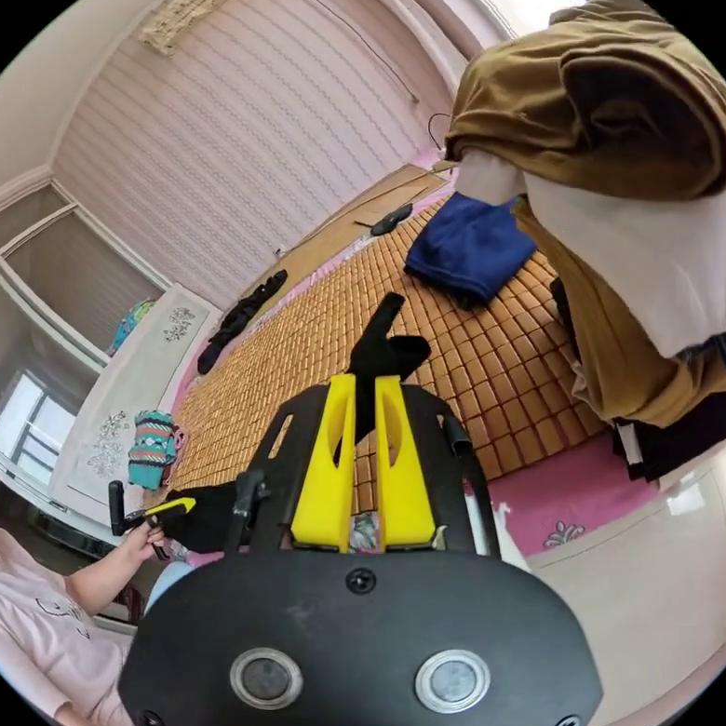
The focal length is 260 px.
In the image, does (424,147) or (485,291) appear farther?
(424,147)

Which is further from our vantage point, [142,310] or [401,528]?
[142,310]

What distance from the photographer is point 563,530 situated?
18.5cm

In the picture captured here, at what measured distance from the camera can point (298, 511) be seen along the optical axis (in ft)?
0.202

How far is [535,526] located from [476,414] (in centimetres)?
15.6

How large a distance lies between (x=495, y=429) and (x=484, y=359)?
109mm

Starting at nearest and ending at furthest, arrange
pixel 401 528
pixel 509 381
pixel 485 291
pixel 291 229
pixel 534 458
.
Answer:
1. pixel 401 528
2. pixel 534 458
3. pixel 509 381
4. pixel 485 291
5. pixel 291 229

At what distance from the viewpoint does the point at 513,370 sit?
0.315 meters

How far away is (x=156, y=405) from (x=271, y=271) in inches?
49.34

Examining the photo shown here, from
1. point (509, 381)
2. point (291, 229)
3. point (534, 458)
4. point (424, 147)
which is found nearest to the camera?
point (534, 458)

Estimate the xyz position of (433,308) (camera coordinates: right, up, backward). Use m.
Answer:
(0.136, 0.107, -0.493)

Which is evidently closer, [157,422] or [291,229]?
[157,422]

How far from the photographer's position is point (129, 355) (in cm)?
141.6

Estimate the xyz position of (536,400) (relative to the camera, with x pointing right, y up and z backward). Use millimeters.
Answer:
(210, -43, -274)

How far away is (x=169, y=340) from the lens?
1738 millimetres

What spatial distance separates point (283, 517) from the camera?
5.9 centimetres

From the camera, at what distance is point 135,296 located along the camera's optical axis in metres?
1.917

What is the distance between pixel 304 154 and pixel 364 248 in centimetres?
123.7

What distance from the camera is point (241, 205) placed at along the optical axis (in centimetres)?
169.1

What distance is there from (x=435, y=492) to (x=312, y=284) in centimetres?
106.4

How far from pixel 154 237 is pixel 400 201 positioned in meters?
2.169

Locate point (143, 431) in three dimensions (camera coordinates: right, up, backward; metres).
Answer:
(-0.943, -0.279, -0.865)

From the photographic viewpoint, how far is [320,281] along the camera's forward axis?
994 millimetres
